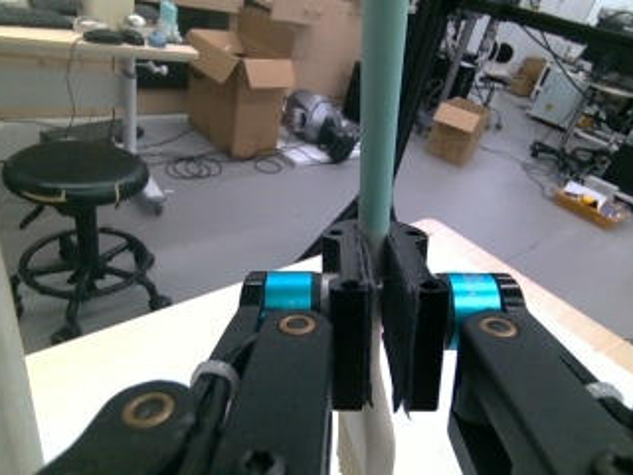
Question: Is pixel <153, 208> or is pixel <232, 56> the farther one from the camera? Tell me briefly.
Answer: Pixel <232, 56>, I'd say.

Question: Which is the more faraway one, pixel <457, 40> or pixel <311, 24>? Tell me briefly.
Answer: Pixel <457, 40>, by depth.

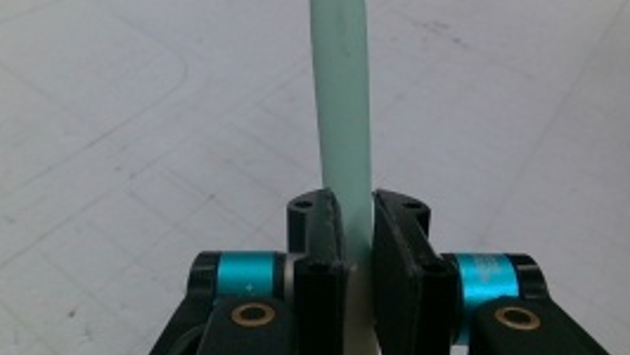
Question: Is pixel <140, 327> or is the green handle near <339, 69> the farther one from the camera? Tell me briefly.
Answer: Pixel <140, 327>, I'd say.

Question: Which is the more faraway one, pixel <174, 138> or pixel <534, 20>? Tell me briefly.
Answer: Pixel <534, 20>, by depth.

